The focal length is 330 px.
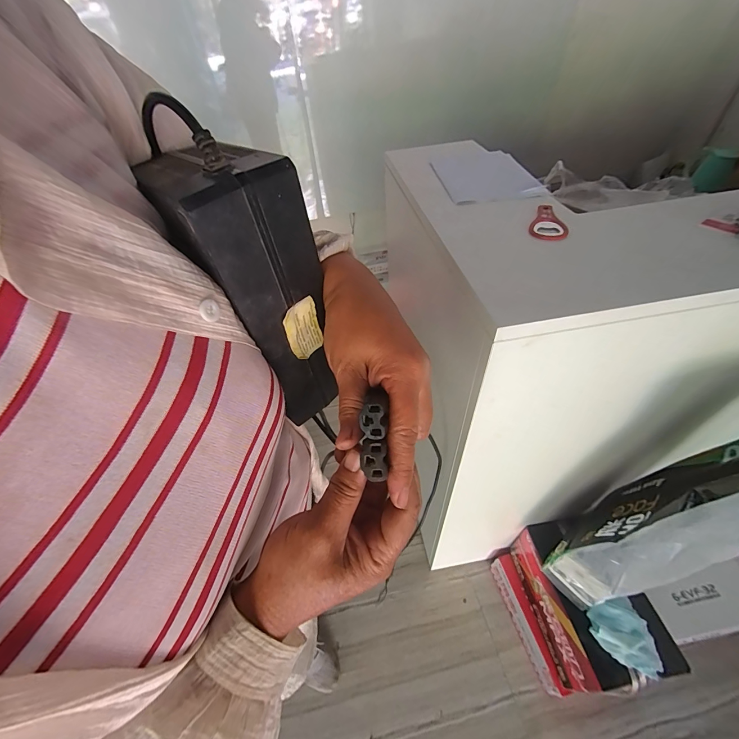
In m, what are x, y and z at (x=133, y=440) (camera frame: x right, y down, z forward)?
(-0.111, 0.034, 0.155)

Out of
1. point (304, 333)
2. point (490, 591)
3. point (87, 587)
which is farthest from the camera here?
point (490, 591)

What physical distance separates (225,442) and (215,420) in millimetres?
14

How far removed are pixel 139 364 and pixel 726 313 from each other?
535 mm

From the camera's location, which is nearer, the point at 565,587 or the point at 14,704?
the point at 14,704

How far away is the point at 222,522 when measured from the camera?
0.616 feet

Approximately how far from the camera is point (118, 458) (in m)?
0.152

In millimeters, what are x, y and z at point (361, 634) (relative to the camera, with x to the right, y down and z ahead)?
(-25, 815, 1015)

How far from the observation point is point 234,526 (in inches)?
7.73

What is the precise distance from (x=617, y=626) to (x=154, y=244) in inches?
39.98

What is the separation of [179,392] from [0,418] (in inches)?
2.43

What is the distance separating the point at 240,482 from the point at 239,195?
0.161 metres

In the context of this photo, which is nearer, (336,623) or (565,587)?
(565,587)

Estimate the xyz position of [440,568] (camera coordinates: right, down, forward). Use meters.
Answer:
(0.240, 0.671, 1.112)

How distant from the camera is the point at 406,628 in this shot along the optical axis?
40.07 inches

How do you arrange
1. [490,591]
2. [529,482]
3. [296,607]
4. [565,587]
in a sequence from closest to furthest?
1. [296,607]
2. [529,482]
3. [565,587]
4. [490,591]

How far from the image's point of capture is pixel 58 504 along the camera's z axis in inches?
5.48

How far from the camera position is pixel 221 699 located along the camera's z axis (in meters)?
0.183

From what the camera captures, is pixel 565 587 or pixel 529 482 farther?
pixel 565 587

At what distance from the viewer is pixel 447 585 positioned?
1.089m

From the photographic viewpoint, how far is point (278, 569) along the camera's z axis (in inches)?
7.88

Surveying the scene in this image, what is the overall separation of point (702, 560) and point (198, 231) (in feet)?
2.381

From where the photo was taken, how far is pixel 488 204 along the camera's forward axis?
19.74 inches
